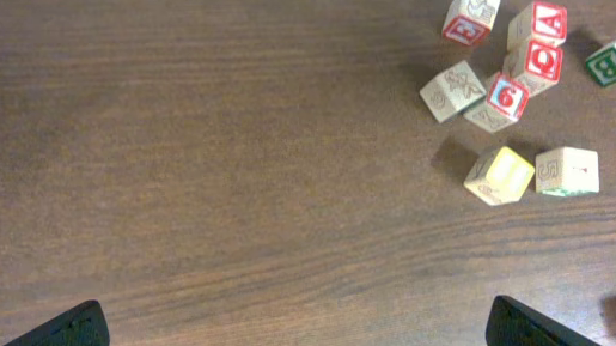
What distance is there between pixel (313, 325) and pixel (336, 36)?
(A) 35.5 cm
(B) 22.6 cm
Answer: (B) 22.6 cm
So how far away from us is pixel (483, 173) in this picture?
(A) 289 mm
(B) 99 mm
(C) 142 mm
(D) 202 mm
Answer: (A) 289 mm
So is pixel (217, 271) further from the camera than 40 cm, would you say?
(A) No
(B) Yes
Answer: (A) No
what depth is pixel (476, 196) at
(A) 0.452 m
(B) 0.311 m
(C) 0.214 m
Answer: (B) 0.311 m
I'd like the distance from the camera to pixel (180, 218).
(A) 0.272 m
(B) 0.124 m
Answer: (A) 0.272 m
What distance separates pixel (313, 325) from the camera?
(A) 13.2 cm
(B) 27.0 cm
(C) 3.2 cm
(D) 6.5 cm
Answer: (B) 27.0 cm
